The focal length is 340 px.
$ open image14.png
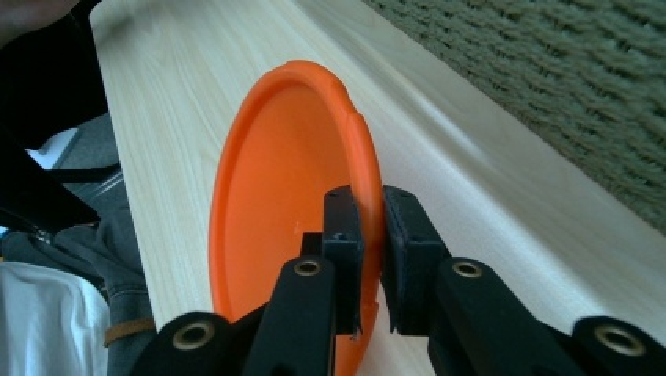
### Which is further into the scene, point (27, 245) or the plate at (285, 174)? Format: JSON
{"result": "point (27, 245)"}

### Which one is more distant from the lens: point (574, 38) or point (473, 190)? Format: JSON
{"result": "point (473, 190)"}

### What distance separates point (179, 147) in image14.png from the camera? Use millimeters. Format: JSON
{"result_mm": 276}

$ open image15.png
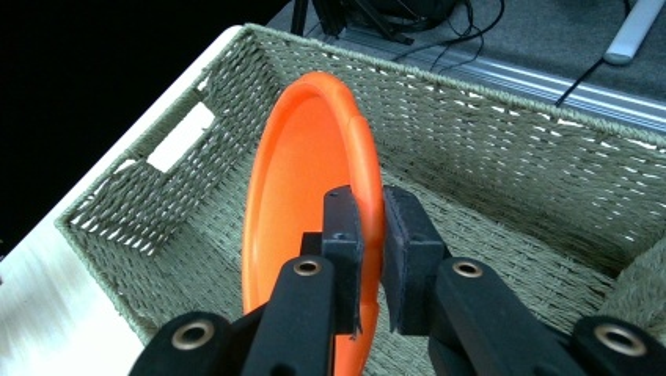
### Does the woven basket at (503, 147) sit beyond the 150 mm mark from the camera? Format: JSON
{"result": true}

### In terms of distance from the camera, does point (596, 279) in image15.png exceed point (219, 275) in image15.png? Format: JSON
{"result": false}

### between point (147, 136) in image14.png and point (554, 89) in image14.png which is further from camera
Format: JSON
{"result": "point (147, 136) in image14.png"}

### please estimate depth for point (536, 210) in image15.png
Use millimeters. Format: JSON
{"result_mm": 287}

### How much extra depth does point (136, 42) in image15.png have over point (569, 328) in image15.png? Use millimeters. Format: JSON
{"result_mm": 705}

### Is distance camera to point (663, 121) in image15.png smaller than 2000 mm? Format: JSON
{"result": true}

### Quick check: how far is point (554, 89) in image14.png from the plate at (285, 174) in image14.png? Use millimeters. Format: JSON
{"result_mm": 137}

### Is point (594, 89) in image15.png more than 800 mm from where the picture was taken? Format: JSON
{"result": true}

